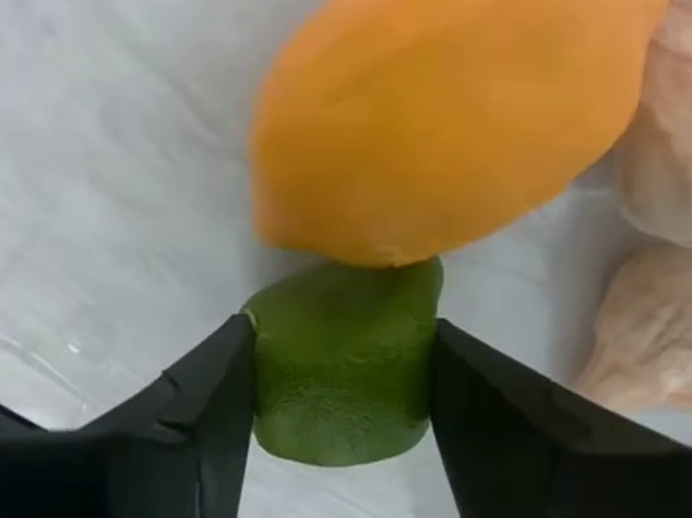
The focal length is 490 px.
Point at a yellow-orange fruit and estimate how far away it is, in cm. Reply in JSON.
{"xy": [448, 104], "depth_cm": 6.7}
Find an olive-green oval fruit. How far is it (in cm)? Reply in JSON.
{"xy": [342, 371], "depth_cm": 9.1}
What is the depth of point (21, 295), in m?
0.137
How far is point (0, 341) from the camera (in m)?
0.144
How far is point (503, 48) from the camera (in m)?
0.065
